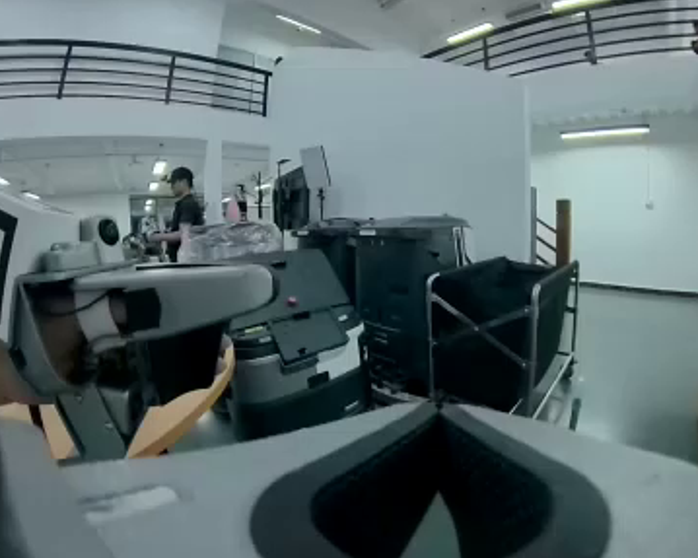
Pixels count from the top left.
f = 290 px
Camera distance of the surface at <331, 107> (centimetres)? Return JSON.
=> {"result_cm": 291}
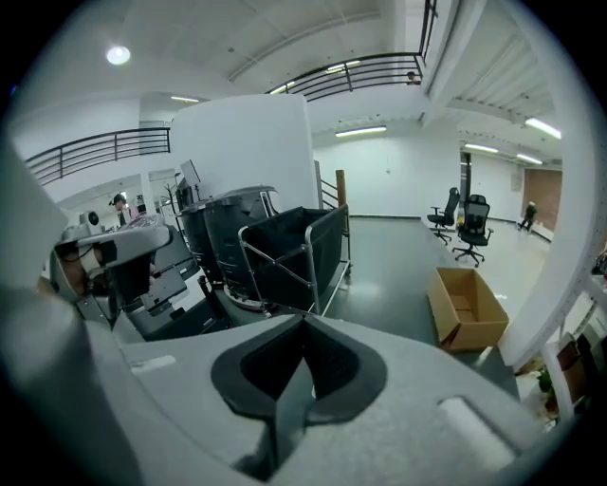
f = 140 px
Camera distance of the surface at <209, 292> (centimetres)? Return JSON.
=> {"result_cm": 81}
